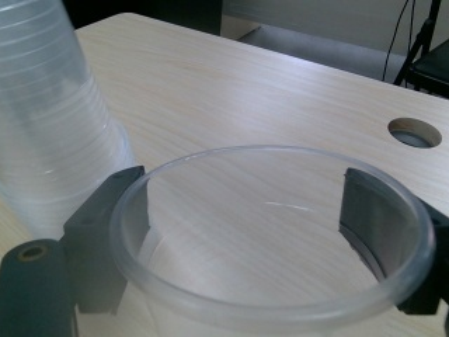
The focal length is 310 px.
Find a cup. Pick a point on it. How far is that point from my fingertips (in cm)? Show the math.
Where the fingertips would meet: at (242, 186), depth ~ 11.2 cm
Cup: at (249, 204), depth ~ 16.0 cm
Forward = object depth - fingertip depth = 16.0 - 11.2 = 4.8 cm
Right of the fingertips ~ 0.7 cm
Down from the fingertips ~ 1.2 cm
Total distance = sqrt(forward**2 + right**2 + down**2) = sqrt(4.8**2 + 0.7**2 + 1.2**2) = 5.0 cm
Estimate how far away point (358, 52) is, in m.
1.68
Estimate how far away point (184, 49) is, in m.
0.47
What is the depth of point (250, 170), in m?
0.15
